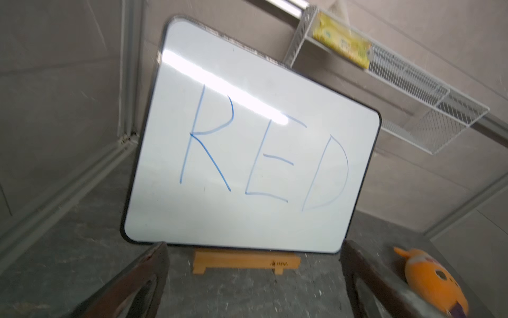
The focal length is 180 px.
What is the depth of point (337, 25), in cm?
31.5
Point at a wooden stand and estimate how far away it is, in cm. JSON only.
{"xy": [226, 259], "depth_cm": 28.1}
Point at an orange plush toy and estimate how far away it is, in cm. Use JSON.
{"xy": [431, 281], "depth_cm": 41.2}
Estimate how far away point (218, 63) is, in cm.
24.6
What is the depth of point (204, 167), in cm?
26.4
